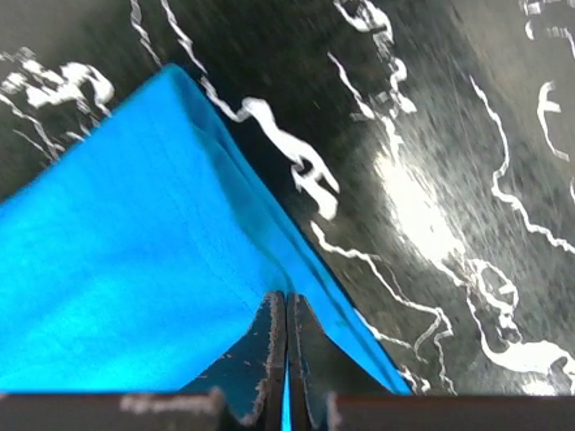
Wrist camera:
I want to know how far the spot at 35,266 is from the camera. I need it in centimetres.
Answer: around 20.4 centimetres
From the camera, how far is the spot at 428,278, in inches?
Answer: around 7.9 inches
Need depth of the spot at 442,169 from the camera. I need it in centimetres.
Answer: around 18.7 centimetres
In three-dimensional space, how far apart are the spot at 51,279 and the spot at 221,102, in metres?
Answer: around 0.099 metres
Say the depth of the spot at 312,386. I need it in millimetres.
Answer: around 82 millimetres
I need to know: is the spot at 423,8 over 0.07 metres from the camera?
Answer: yes
